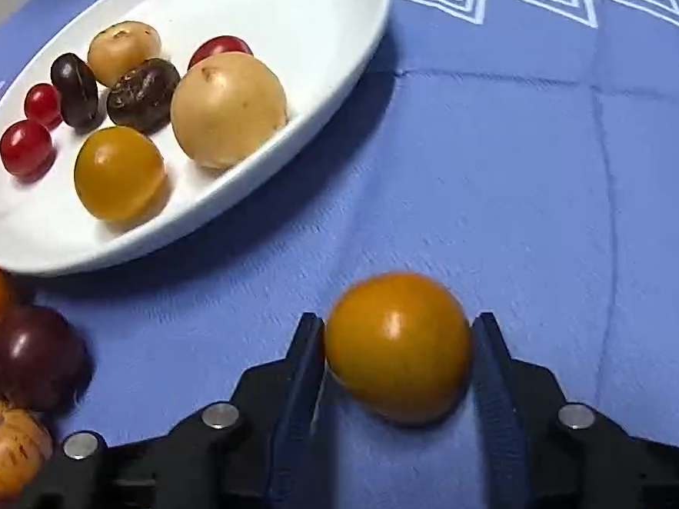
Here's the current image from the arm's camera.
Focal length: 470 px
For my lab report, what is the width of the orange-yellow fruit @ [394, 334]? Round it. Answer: 0.04 m.
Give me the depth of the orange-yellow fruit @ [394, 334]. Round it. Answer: 0.11 m.
